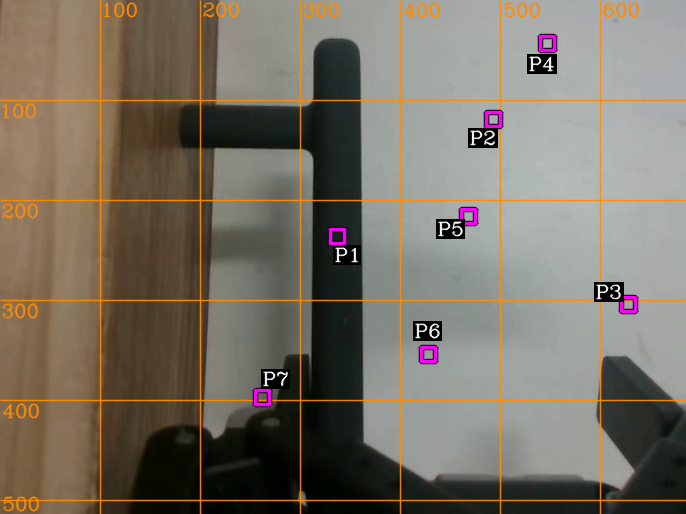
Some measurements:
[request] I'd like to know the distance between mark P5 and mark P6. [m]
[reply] 0.060 m.
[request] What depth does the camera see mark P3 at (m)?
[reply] 0.262 m.
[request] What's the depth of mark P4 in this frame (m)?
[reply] 0.285 m.
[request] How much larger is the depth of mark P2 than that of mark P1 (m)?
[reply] 0.117 m.
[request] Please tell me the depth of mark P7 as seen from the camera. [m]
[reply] 0.253 m.
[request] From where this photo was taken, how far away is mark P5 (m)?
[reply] 0.269 m.
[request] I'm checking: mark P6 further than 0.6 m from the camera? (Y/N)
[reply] N.
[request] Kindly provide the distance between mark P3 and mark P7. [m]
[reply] 0.150 m.
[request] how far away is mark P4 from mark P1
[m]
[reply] 0.177 m.
